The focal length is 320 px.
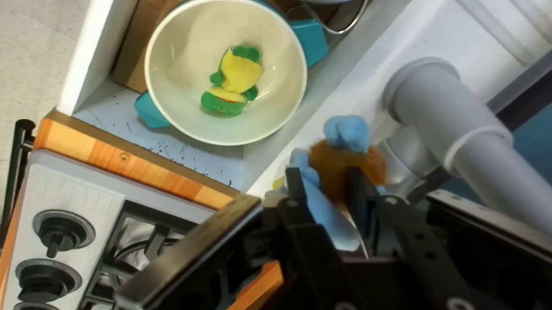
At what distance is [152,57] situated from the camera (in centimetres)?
23.4

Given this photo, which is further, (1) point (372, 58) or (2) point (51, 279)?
(2) point (51, 279)

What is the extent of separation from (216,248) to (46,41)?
2.869 ft

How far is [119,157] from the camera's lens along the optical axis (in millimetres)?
249

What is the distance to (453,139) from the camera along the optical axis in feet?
0.541

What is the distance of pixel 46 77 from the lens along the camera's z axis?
787 millimetres

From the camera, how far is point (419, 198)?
200mm

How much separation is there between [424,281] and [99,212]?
259 mm

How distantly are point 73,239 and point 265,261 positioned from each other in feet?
0.773

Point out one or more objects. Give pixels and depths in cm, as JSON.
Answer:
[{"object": "grey tap", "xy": [435, 99], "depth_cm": 18.5}, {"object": "white pot", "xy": [185, 99], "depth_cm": 29.1}]

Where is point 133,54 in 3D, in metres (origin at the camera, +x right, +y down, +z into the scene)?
(-0.127, -0.090, 0.282)

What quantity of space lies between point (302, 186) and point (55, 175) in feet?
0.675

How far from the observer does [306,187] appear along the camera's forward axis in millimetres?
145

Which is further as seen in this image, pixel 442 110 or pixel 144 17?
pixel 144 17

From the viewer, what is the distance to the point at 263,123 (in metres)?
0.289

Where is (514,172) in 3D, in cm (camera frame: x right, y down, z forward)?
(10.7, 0.8, 14.2)

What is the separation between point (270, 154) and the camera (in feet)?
0.880

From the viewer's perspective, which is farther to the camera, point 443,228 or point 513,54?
point 513,54
